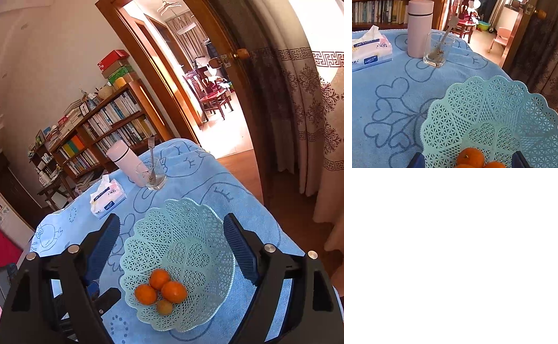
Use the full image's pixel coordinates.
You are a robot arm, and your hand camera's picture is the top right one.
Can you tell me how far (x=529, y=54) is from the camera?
1019 mm

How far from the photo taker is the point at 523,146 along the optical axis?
243 millimetres

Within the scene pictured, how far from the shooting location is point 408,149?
0.694ft

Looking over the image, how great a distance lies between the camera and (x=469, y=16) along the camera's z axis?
307.8 cm

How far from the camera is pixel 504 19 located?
382.2cm

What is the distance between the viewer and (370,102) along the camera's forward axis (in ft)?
0.876

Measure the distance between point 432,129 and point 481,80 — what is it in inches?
5.04

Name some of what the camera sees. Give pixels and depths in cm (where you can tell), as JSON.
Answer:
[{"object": "tissue pack", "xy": [368, 53], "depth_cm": 33.6}, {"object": "mint lattice basket", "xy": [533, 111], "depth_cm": 25.8}, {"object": "glass", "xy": [438, 50]}, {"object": "bench", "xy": [356, 103], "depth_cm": 25.6}, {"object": "pink flask", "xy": [420, 27], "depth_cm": 37.4}]

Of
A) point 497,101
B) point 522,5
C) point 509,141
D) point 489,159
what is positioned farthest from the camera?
point 522,5

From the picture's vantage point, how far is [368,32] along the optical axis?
37.6 cm

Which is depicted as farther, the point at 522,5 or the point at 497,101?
the point at 522,5

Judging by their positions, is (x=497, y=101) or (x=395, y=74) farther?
(x=395, y=74)

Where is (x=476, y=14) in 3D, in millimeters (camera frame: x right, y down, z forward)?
(458, -1631, 3320)

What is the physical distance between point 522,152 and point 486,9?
4599 mm

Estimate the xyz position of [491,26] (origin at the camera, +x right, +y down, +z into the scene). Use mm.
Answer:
(1000, -1703, 4215)

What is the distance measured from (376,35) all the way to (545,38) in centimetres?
99.6

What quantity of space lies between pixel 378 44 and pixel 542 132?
0.414 m

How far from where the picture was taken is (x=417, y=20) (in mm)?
358
